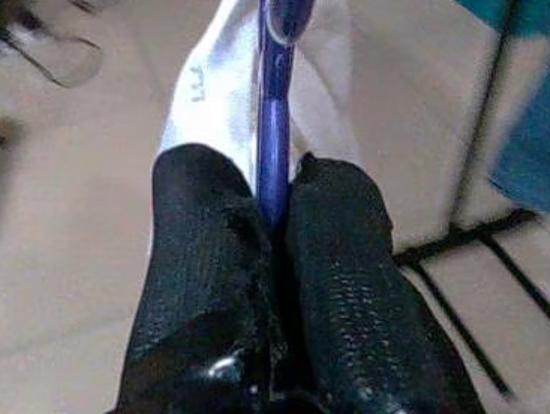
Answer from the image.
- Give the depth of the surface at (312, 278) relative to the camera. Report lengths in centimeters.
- Around 6.9 centimeters.
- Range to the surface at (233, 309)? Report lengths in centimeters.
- Around 6.1 centimeters.
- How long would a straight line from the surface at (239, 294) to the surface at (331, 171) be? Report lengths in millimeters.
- Around 32 millimeters.
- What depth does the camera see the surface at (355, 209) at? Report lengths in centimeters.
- Around 7.9 centimeters.
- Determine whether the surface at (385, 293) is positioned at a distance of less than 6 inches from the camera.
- Yep.
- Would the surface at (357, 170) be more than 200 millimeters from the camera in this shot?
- Nope.
